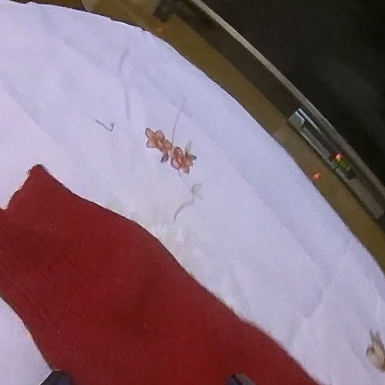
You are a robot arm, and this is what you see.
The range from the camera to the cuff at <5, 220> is 0.154 metres.
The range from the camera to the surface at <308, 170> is 0.805 metres.
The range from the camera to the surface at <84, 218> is 0.179 metres.
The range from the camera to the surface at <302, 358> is 0.231 metres.
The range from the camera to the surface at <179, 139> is 0.298 metres.
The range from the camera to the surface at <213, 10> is 0.891 metres.
